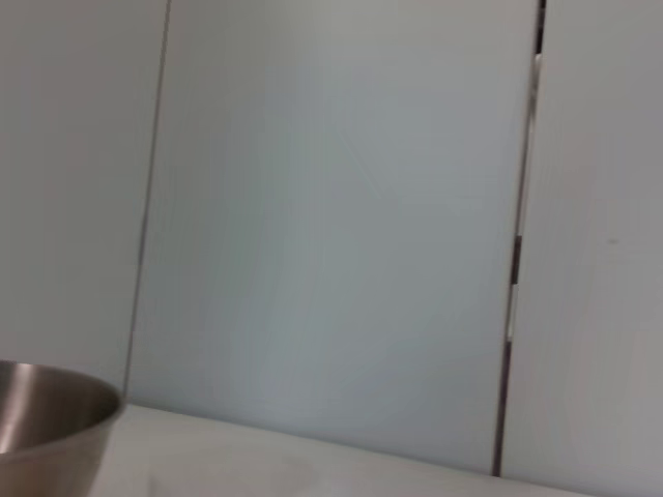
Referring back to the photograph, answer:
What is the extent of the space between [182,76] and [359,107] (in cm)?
22.0

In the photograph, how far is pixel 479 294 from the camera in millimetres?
580

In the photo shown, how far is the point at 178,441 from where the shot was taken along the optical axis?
58.6 cm

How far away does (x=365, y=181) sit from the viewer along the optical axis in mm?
627

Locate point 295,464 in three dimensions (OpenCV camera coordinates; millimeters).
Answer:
(-38, 190, 559)

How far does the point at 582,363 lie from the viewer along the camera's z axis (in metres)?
0.543

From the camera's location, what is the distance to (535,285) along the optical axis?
561 mm

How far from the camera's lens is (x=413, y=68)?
61.2 cm

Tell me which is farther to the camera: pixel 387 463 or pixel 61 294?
pixel 61 294

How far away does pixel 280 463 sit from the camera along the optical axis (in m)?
0.558

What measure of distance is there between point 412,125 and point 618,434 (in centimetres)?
32.9

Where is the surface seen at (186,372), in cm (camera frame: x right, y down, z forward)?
(-16.8, 13.6, 69.8)

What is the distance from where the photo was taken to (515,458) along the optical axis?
56.2 centimetres

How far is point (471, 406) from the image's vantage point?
58.1cm

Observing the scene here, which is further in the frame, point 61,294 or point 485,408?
point 61,294

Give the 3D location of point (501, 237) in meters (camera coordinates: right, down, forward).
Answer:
(0.149, -0.011, 0.574)

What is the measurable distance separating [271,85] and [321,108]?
6.5 centimetres

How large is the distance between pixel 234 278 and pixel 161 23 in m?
0.307

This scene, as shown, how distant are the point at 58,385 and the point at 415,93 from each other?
411 millimetres

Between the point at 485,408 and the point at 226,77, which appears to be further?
the point at 226,77

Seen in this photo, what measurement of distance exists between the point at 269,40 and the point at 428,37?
0.175 meters
